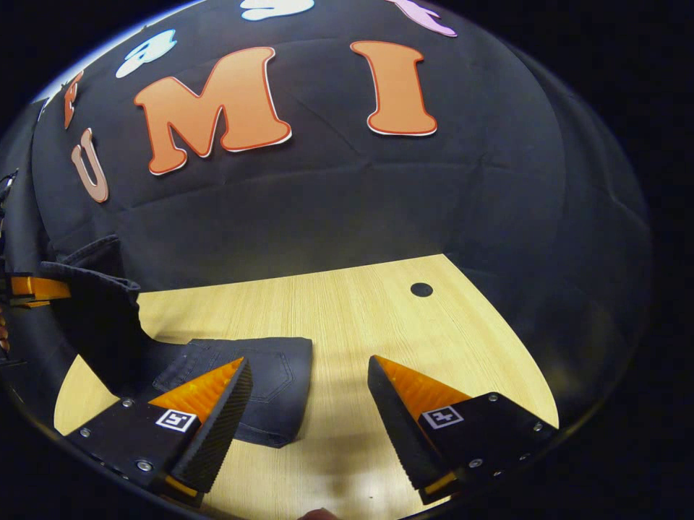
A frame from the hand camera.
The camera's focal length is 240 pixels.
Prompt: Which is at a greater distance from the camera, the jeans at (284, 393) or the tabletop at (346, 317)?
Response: tabletop

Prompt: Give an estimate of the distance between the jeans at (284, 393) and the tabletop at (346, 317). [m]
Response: 0.234

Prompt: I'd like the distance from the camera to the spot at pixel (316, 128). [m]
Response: 0.396

